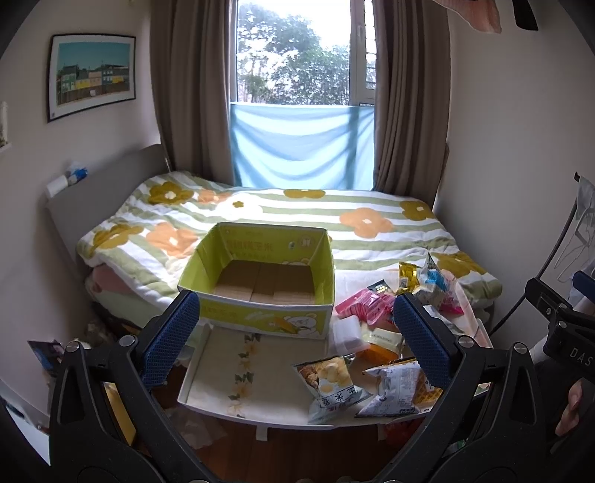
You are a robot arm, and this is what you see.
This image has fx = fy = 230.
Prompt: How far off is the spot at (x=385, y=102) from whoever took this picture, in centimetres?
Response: 124.4 centimetres

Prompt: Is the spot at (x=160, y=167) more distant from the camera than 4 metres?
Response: Nope

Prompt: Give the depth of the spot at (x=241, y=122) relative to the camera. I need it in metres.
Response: 1.532 metres

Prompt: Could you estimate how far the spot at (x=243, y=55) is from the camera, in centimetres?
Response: 126.2 centimetres

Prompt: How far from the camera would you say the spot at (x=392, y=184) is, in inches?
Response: 63.0 inches

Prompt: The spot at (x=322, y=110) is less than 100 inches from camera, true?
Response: Yep

